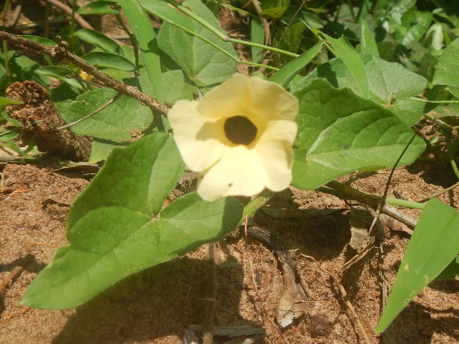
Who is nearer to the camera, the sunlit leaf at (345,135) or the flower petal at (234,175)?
The flower petal
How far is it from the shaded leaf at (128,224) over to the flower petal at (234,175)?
Approx. 1.7 in
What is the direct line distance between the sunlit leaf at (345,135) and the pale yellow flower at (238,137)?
Approx. 2.1 in
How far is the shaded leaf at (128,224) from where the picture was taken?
Approx. 7.8 in
